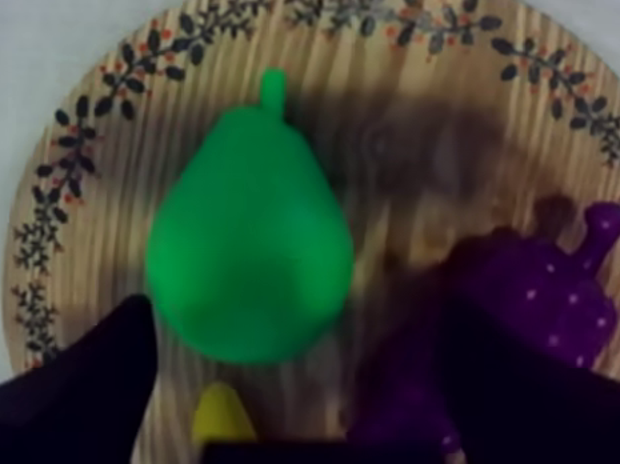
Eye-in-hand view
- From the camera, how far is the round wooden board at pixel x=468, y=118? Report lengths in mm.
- It's about 192mm away.
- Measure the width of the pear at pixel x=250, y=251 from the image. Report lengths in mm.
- Best guess: 65mm.
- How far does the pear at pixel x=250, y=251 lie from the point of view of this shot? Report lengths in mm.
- It's about 151mm away.
